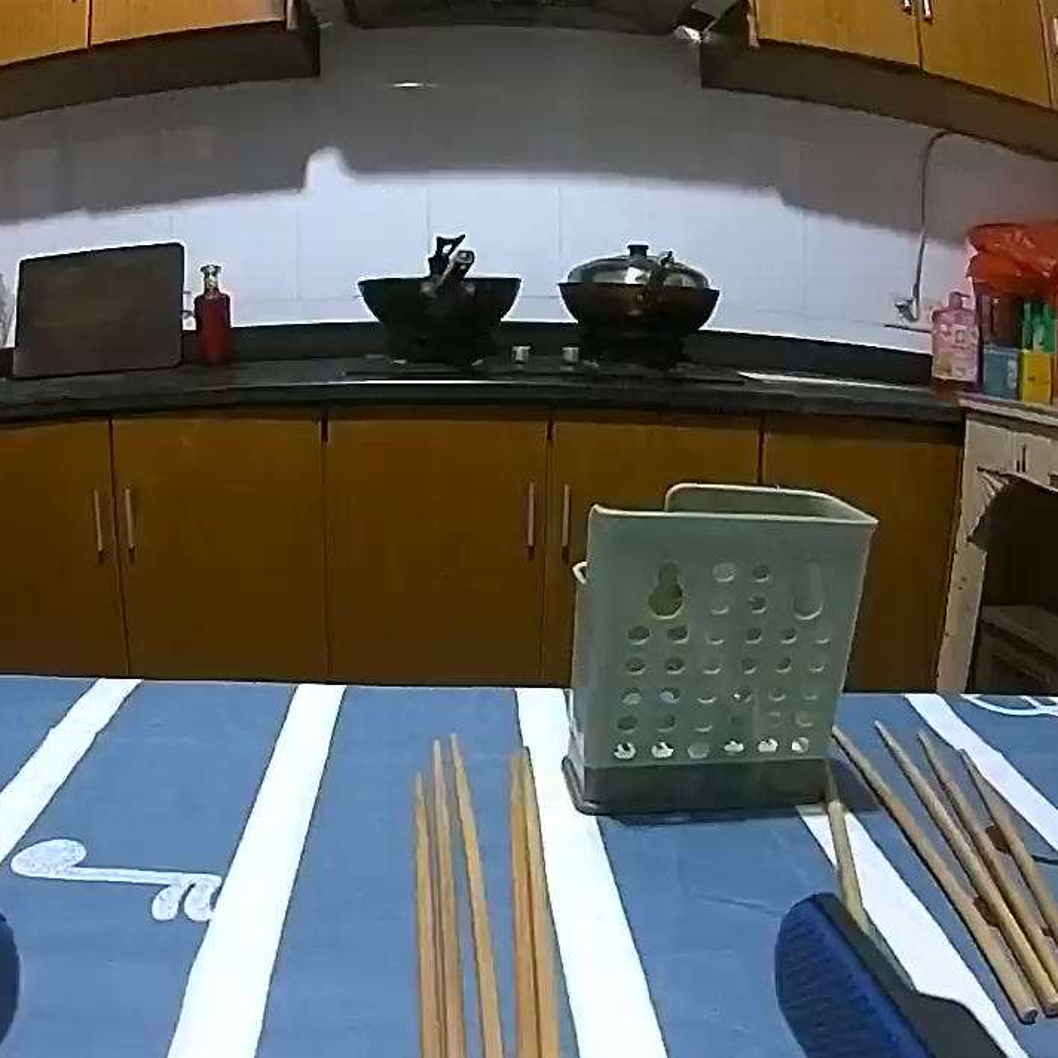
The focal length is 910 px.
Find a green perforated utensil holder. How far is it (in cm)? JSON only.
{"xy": [715, 617], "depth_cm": 38.5}
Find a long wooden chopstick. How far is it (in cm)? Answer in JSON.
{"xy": [996, 804], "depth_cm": 40.0}
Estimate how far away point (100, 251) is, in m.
1.920
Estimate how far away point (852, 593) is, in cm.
38.4
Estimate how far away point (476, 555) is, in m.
1.583
